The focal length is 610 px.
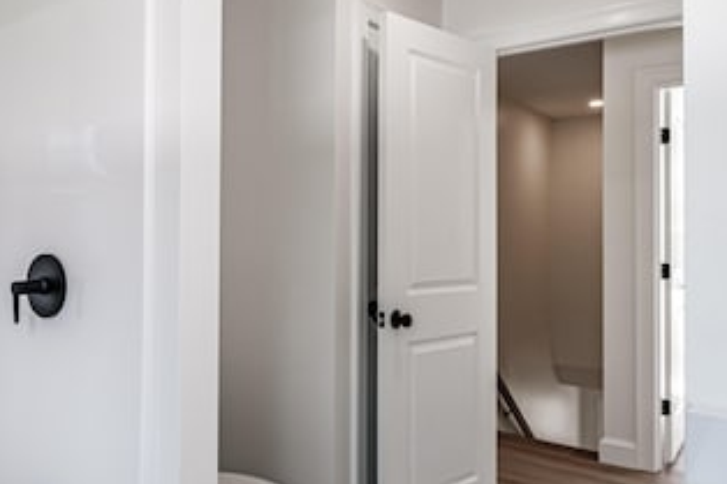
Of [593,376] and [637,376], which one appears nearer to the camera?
[637,376]

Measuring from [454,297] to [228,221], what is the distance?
39.1 inches

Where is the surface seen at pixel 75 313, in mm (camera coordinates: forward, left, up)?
(1359, 693, -174)

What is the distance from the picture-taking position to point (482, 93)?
288 centimetres

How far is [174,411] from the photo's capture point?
1222 millimetres

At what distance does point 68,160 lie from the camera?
1368 millimetres

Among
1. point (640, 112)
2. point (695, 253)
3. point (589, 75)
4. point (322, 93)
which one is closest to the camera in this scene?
point (695, 253)

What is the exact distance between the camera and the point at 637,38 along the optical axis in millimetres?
3849

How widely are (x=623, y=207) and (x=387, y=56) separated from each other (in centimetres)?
212

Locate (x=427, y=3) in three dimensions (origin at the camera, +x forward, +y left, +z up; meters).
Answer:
(2.92, -0.26, 1.10)

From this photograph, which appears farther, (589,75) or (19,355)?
(589,75)

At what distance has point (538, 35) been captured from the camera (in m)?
2.85

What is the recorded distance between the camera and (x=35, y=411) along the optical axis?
4.70 feet

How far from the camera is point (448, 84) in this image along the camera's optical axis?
2.67 m

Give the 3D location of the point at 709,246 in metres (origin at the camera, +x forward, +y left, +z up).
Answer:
(1.12, -0.52, 0.00)

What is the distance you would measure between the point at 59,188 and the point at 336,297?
1.18m

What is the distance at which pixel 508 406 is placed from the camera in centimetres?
490

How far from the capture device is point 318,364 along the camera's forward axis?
2331 millimetres

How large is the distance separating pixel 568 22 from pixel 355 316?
1.53 metres

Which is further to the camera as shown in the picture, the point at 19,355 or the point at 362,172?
the point at 362,172

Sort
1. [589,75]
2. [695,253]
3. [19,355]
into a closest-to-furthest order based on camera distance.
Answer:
[695,253] → [19,355] → [589,75]

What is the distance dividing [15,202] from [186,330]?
683 mm

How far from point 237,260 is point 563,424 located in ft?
11.6
